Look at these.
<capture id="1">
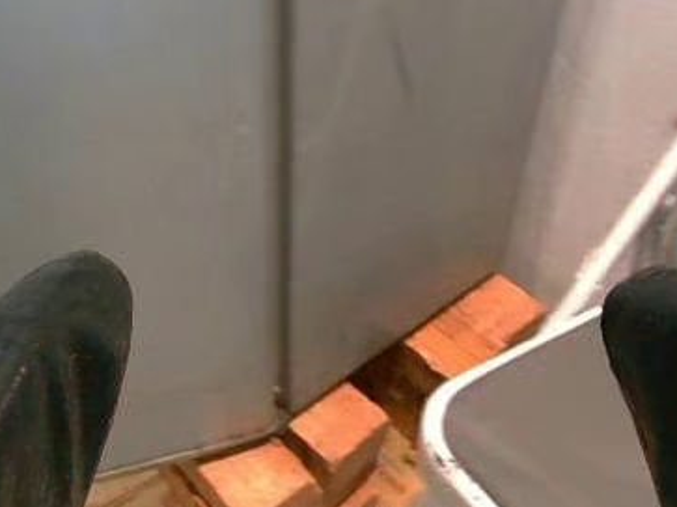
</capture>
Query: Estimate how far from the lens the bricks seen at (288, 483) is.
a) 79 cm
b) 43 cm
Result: a)
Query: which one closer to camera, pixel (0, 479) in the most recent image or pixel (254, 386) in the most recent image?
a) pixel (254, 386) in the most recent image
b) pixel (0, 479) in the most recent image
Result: b)
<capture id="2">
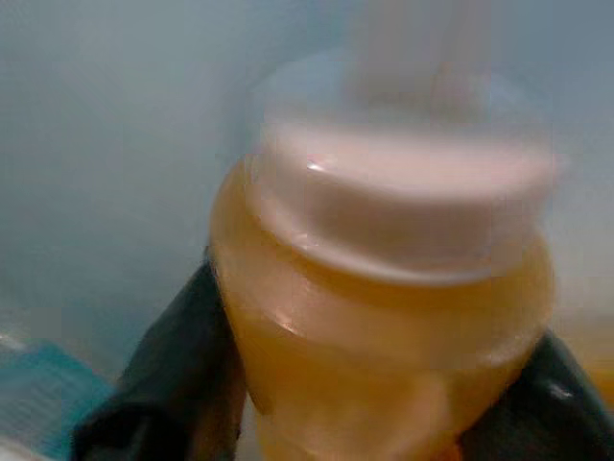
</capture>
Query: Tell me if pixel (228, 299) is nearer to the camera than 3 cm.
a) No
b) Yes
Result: a)
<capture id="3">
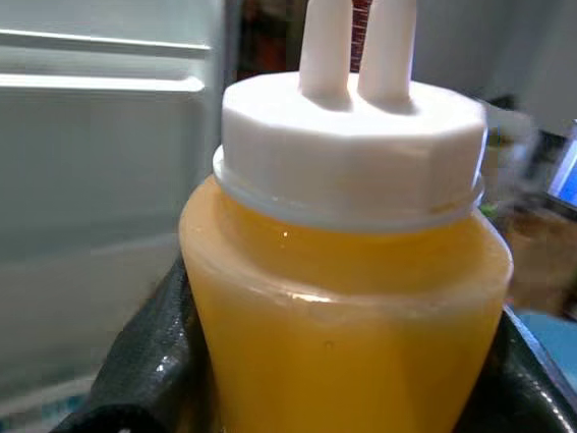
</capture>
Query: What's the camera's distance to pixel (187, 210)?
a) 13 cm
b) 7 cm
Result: b)
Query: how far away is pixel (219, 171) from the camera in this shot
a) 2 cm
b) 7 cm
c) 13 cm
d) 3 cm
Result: b)
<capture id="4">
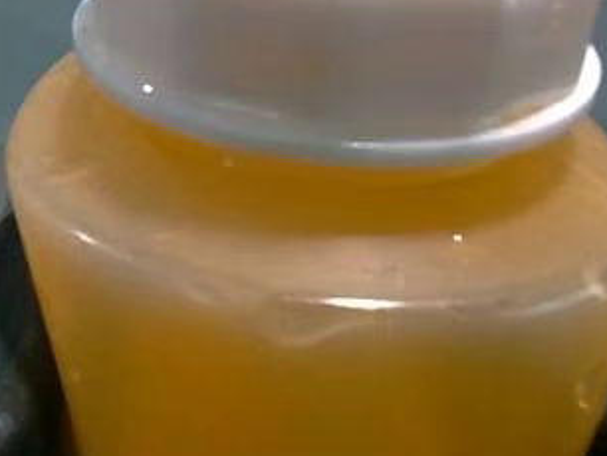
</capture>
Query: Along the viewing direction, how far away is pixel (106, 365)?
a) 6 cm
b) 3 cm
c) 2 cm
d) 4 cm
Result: a)
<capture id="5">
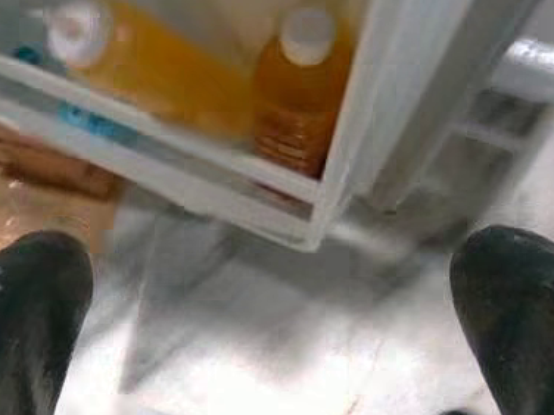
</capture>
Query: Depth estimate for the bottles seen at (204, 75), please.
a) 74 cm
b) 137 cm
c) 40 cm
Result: c)
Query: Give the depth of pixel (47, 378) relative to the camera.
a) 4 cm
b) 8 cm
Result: b)
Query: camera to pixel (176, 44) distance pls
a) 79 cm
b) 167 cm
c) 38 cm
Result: c)
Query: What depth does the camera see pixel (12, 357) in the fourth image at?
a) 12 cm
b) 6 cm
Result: b)
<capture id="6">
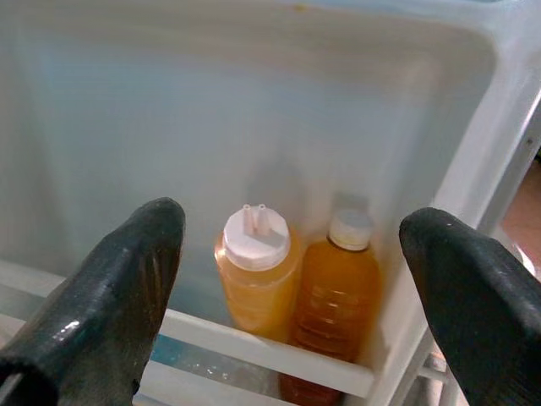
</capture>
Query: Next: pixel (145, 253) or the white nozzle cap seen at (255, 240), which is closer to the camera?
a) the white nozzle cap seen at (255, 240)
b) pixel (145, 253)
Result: b)
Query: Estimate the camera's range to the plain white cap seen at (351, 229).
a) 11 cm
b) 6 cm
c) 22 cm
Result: c)
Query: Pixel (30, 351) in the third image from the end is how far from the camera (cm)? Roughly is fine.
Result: 6 cm
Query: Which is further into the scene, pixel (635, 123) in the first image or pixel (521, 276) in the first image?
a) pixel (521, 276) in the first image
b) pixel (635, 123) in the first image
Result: a)
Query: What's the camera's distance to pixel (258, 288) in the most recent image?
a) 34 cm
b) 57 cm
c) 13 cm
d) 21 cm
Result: d)
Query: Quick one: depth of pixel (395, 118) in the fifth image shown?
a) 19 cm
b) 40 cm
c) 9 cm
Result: b)
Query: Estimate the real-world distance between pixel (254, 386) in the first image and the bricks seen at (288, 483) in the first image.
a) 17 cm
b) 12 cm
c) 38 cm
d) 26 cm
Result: b)
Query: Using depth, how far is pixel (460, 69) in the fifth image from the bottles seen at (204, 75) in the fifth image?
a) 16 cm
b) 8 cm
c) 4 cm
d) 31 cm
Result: a)
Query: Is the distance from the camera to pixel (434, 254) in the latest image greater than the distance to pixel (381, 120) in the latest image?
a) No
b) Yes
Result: a)
